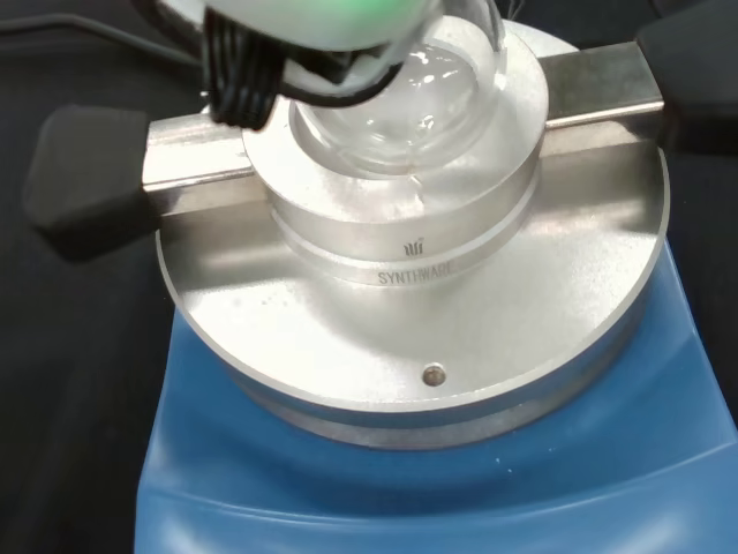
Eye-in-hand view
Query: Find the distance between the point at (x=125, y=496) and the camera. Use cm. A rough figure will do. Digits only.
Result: 25
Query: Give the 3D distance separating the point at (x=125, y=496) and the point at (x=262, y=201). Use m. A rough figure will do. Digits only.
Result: 0.12
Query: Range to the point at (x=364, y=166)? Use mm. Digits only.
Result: 172
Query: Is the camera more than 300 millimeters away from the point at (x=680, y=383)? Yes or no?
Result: No.
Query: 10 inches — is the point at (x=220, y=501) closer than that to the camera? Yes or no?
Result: Yes.
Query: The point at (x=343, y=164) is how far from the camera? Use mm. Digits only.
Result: 174
